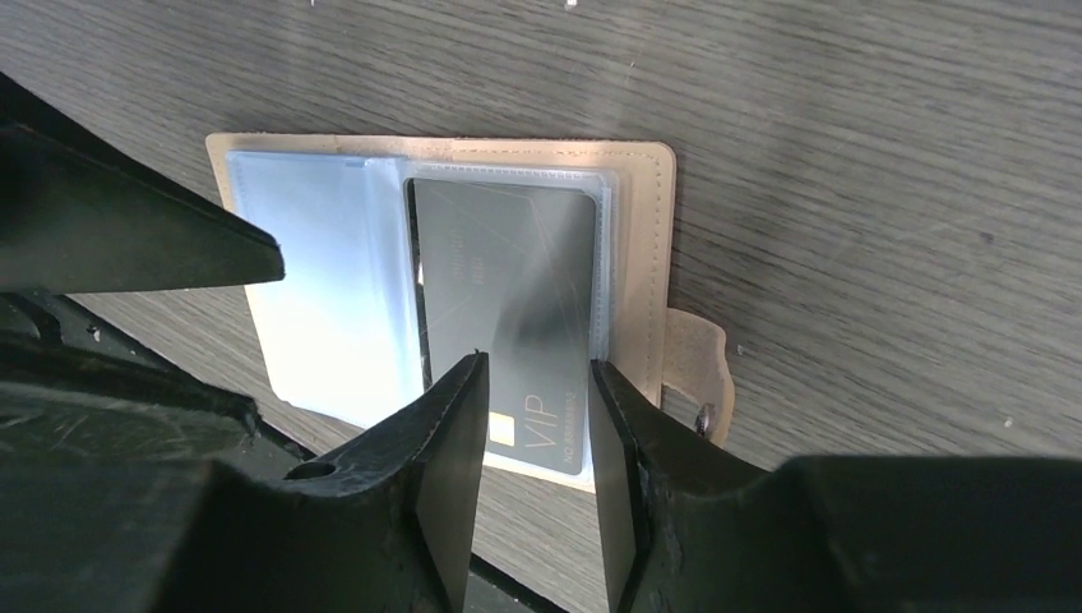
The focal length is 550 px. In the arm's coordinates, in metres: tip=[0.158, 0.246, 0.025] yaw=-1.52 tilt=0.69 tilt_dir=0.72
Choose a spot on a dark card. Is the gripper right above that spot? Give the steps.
Dark card: pixel (502, 235)
Going straight down, the gripper lands at: (543, 361)
Offset right in the image ≈ -0.012 m
Offset up in the image ≈ 0.035 m
Image right, in the arm's axes = (cos(yaw), sin(yaw)) = (cos(-1.52), sin(-1.52)) = (0.051, -0.999)
Image up, in the arm's axes = (-sin(yaw), cos(yaw)) = (0.999, 0.051)
Move = offset right × image right + offset up × image up = -0.012 × (0.051, -0.999) + 0.035 × (0.999, 0.051) = (0.034, 0.014) m
Goal = tip + move = (0.158, 0.246) + (0.034, 0.014) = (0.192, 0.260) m
Length of the move = √(0.034² + 0.014²) = 0.037 m
Lined up (within 0.02 m)? 0.037 ≥ 0.02, so no
